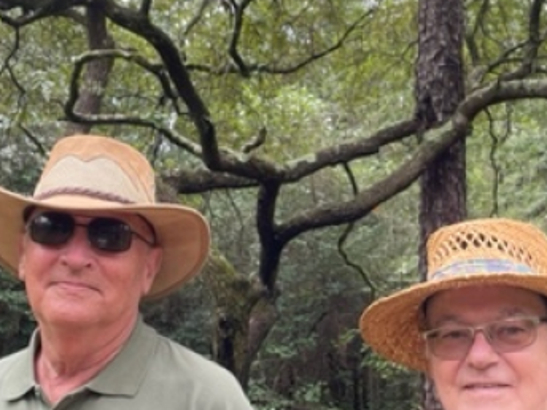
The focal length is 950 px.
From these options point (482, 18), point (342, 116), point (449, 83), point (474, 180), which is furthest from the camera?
point (474, 180)

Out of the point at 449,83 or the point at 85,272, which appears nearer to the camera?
the point at 85,272

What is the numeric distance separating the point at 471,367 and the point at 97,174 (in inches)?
44.1

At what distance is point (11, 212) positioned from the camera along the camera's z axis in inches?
105

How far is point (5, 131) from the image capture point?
10.5m

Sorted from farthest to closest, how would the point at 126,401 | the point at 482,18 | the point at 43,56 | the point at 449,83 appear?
1. the point at 43,56
2. the point at 482,18
3. the point at 449,83
4. the point at 126,401

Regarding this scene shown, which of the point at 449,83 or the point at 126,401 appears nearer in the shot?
the point at 126,401

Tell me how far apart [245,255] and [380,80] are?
163 inches

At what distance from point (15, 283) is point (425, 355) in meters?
11.4

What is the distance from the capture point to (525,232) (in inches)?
79.3

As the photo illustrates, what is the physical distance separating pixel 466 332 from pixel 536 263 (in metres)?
0.21

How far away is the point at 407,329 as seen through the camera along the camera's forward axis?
7.65 ft

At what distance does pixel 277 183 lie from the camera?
6486 millimetres

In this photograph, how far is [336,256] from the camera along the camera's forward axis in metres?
13.9

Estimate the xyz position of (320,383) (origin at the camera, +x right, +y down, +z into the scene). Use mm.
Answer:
(657, 2494, 13269)

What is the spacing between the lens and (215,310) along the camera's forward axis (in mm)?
6561

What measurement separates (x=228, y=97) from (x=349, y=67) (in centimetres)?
136

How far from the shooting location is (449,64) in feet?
21.2

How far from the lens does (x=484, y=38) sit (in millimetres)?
8423

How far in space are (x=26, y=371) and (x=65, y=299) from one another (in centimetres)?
25

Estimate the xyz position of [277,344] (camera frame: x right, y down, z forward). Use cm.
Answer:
(6, 201, 1374)

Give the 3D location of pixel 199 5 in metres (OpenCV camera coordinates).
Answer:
(-0.66, -1.80, 8.66)

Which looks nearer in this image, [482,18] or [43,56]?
[482,18]
